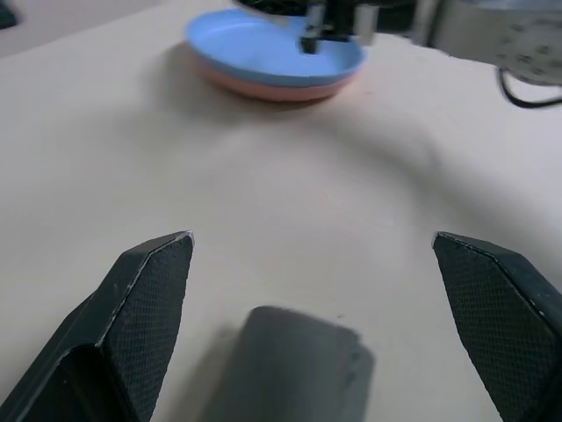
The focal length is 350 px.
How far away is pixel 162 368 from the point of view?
0.076m

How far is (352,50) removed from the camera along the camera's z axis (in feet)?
1.296

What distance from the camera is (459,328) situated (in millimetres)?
88

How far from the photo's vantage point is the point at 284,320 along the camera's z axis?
0.155 metres

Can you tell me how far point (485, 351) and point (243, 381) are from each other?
0.095 meters

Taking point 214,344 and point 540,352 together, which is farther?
point 214,344

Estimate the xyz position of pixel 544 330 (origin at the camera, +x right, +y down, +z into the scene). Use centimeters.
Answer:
(4.6, 2.0, 5.9)

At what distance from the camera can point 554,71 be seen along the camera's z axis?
21.5 cm

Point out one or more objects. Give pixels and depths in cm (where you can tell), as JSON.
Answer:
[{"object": "light blue plate", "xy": [263, 47]}, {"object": "salmon pink plate", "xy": [263, 87], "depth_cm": 31.6}]

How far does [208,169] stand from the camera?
0.264 m

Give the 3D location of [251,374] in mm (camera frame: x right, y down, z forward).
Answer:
(-12, 65, 140)

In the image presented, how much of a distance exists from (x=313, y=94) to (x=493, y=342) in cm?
29.1

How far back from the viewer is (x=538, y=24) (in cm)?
21.0

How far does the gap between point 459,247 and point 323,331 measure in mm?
81

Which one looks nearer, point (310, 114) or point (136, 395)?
point (136, 395)

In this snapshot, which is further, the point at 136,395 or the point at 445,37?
the point at 445,37

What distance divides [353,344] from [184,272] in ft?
0.292

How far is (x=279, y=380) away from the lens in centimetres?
13.6
